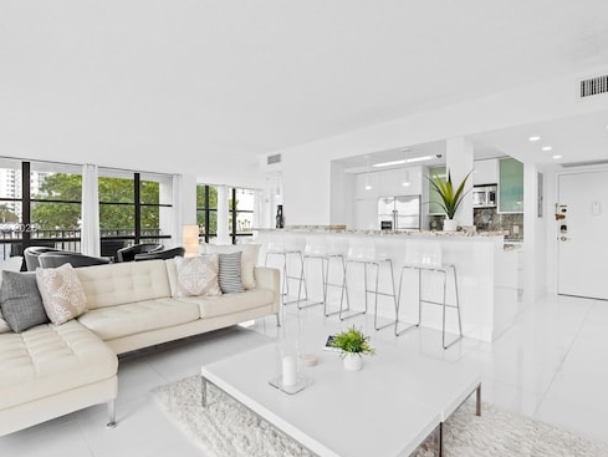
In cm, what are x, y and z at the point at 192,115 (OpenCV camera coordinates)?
(-138, -138, 429)

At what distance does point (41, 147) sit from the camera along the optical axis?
5842mm

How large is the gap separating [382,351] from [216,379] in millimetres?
1094

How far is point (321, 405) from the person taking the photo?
172 cm

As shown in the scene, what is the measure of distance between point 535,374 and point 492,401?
719 mm

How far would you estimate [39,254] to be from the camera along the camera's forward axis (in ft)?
15.2

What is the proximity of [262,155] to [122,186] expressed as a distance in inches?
165

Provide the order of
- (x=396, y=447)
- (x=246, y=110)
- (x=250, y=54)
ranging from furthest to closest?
(x=246, y=110)
(x=250, y=54)
(x=396, y=447)

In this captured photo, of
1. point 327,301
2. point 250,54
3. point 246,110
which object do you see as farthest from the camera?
point 327,301

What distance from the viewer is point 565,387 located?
8.78ft

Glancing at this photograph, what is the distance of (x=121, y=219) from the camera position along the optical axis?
8.39 metres

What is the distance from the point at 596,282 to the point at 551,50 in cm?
438

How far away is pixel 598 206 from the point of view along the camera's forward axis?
5.81m

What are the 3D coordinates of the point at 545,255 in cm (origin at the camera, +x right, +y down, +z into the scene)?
(387, 44, 617)

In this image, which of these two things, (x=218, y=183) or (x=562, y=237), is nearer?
(x=562, y=237)

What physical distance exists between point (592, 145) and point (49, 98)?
6219 mm

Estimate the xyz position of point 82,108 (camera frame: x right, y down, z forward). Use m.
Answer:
(-2.57, -1.38, 3.96)

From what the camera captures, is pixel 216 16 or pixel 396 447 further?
pixel 216 16

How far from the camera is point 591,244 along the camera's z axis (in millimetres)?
5868

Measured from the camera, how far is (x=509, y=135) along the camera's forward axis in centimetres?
411

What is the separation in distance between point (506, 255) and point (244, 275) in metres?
3.09

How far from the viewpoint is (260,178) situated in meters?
9.61

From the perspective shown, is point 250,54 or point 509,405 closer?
point 509,405
